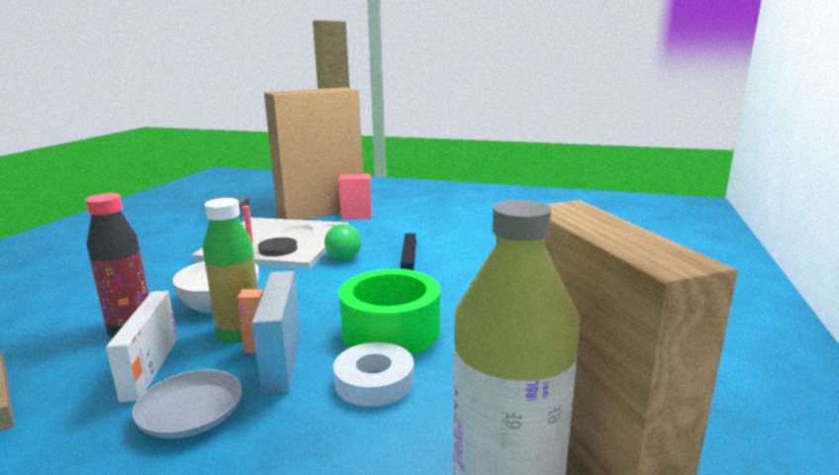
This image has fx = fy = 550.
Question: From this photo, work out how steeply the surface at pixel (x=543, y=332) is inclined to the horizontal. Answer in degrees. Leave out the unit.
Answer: 62

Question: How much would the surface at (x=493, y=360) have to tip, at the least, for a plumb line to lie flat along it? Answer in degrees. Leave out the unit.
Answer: 0

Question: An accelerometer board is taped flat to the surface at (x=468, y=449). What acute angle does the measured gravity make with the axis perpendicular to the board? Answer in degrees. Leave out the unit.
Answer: 90

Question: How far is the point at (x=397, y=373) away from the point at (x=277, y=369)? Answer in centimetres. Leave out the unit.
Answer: 10

